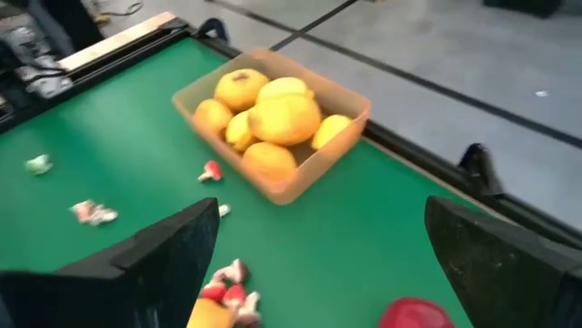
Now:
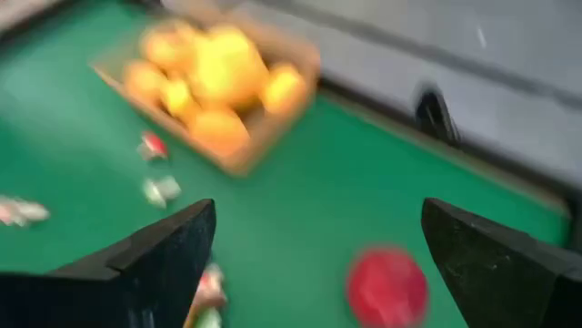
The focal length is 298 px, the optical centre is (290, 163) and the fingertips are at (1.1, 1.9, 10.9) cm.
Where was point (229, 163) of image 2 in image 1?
[274, 191]
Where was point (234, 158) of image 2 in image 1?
[279, 187]
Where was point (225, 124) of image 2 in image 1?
[276, 156]
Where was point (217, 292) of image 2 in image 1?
[253, 313]
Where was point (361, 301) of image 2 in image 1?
out of view
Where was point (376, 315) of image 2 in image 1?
out of view
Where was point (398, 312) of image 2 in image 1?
out of view
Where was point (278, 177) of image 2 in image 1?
[319, 210]
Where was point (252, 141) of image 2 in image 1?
[298, 172]
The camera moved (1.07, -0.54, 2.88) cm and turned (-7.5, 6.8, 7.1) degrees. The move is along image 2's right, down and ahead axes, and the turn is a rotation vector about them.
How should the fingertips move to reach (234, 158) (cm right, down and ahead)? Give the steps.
Match in image 1: (279, 187)
Lens distortion: small, but there's too little parallax to triangulate reliably
Depth by eye ≈ 33.3 cm
Right of the camera = (x − centre x) × depth / focal length = (234 − 290) × 33.3 / 298 = -6.3 cm
Down from the camera = (y − centre y) × depth / focal length = (158 − 163) × 33.3 / 298 = -0.6 cm
From the fingertips = (right, down, depth) − fingertips = (-6.3, -0.6, 33.3) − (1.1, 1.9, 10.9) = (-7.4, -2.5, 22.4) cm
Between the fingers? no
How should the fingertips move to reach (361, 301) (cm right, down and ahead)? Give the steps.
Match in image 1: out of view, so can't triangulate
Depth by eye ≈ 24.8 cm
Right of the camera = (x − centre x) × depth / focal length = (361 − 290) × 24.8 / 298 = 5.9 cm
Down from the camera = (y − centre y) × depth / focal length = (301 − 163) × 24.8 / 298 = 11.5 cm
From the fingertips = (right, down, depth) − fingertips = (5.9, 11.5, 24.8) − (1.1, 1.9, 10.9) = (4.8, 9.6, 13.9) cm
Between the fingers? no
